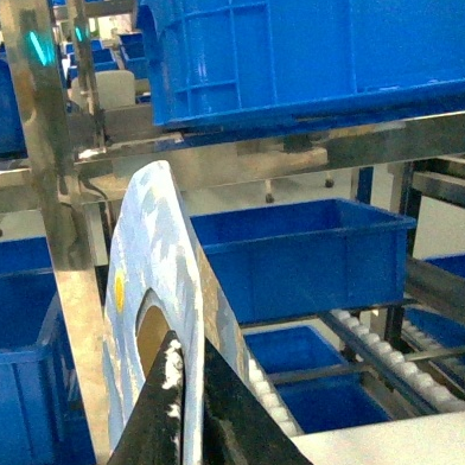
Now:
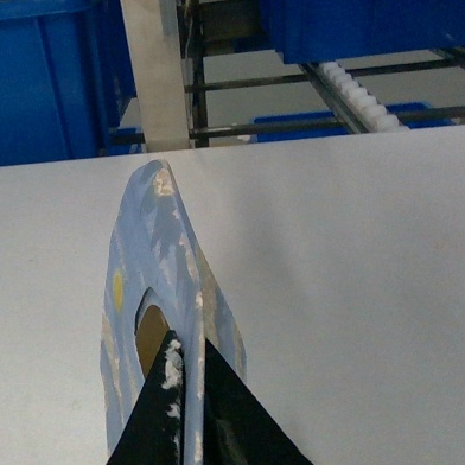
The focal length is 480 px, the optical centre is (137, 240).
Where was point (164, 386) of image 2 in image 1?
on the gripper
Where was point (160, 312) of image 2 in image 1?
moved
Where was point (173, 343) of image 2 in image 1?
on the gripper
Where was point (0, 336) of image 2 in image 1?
out of view
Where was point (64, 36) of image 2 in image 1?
[31, 372]
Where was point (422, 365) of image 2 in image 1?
out of view
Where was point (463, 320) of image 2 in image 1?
out of view
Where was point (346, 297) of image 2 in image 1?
out of view
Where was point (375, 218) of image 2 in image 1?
out of view
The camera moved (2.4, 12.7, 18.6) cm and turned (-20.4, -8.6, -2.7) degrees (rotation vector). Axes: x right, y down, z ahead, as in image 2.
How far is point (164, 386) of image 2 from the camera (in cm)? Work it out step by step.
Same point in image 1: it moves with the camera, so can't triangulate
Depth ≈ 7.9 cm
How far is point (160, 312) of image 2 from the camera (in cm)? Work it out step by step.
Same point in image 1: it moved, so can't triangulate
Depth ≈ 11.1 cm
